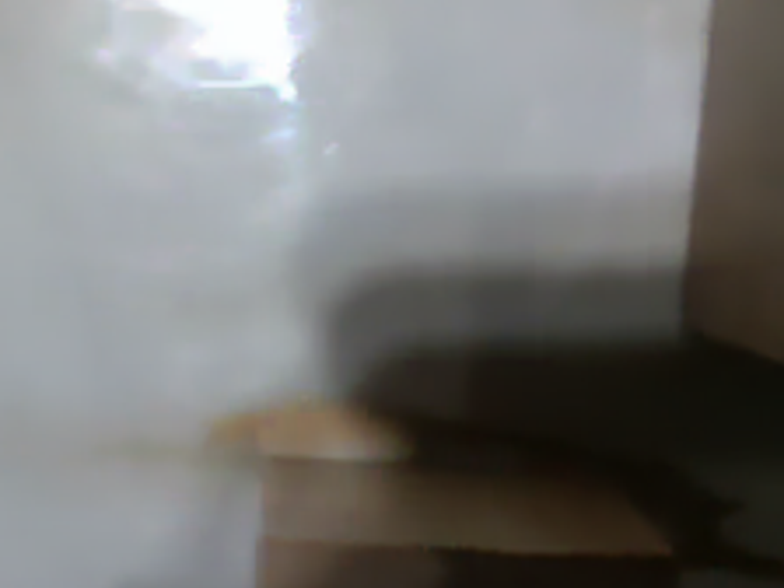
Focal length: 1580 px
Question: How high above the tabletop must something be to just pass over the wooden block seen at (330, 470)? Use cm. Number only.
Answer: 4.8

